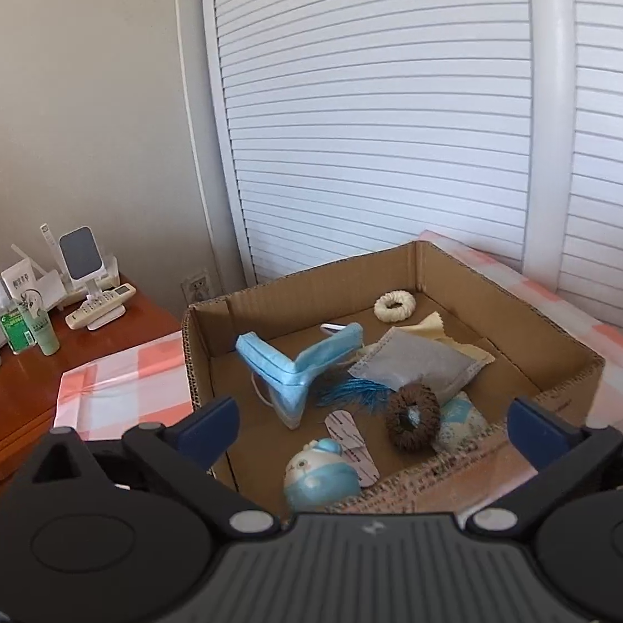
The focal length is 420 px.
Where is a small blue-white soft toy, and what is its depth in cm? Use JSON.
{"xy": [320, 478], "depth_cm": 20.9}
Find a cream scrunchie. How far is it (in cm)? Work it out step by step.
Position in the image: (400, 298)
Endpoints: (375, 313), (415, 300)
Size in the image = sqrt((415 - 375)^2 + (313 - 300)^2) = 42 px
Physical size: about 4.3 cm
Distance = focal length * physical size / size in the image = 420 * 4.3 / 42 = 43.0 cm
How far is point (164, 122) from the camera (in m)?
0.788
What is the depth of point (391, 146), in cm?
60.1
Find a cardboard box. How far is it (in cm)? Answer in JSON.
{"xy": [539, 363], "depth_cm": 30.3}
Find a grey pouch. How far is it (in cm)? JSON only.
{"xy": [400, 358], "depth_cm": 31.6}
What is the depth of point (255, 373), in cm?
32.9
